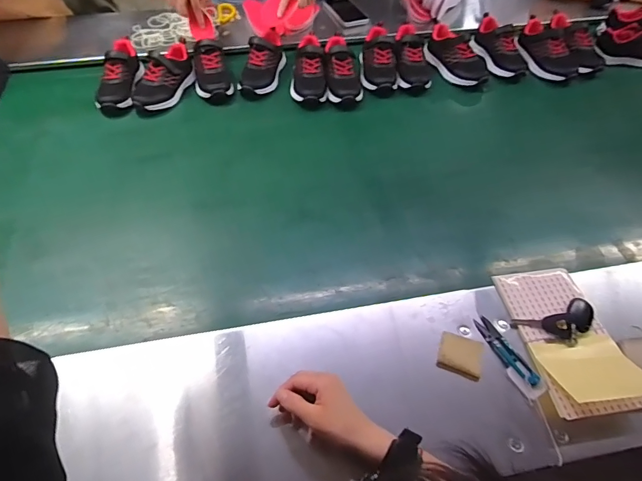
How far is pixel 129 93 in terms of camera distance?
85.7cm

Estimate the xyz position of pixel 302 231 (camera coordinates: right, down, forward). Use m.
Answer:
(-0.036, -0.017, 0.722)

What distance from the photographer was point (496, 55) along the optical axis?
3.326 feet

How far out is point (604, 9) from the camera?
1.23 m

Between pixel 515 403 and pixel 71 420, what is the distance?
1.817 feet

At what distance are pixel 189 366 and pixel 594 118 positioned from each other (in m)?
1.06

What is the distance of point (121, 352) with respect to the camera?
541mm

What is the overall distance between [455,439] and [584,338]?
231mm

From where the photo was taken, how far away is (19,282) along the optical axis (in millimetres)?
569

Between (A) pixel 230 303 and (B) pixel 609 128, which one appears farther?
(B) pixel 609 128

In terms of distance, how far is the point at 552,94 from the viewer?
1.00m

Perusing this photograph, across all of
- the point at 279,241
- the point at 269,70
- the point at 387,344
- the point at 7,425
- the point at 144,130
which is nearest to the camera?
the point at 7,425

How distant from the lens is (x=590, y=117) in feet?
3.26

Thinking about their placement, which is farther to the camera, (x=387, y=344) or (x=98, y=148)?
(x=98, y=148)

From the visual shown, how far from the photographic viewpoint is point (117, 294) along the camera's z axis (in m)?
0.61

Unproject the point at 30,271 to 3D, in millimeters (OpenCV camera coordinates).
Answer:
(-447, 48, 587)

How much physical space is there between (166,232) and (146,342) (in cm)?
21.0

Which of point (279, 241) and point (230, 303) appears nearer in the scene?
point (230, 303)

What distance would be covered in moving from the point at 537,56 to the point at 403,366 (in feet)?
2.94

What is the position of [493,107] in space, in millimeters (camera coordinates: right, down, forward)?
(409, -318, 976)

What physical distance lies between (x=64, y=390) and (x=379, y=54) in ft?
2.96

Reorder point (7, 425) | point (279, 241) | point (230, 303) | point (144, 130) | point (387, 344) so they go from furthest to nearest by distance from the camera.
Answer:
point (144, 130)
point (279, 241)
point (230, 303)
point (387, 344)
point (7, 425)

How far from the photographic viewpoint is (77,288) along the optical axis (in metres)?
0.60
